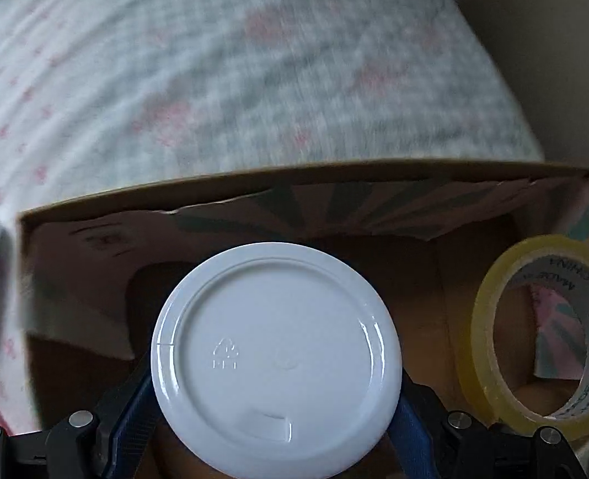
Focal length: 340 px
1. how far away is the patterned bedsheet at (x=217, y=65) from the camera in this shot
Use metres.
Approx. 0.241 metres.
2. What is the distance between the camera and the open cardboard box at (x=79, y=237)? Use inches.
Approx. 5.0 inches.
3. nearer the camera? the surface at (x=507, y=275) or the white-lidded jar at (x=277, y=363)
The white-lidded jar at (x=277, y=363).
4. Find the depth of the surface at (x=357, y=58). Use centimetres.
Approx. 26.2 centimetres.
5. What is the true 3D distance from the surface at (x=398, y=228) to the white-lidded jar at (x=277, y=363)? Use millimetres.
Approx. 144 millimetres.
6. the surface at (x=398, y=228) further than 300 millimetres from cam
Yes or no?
No.
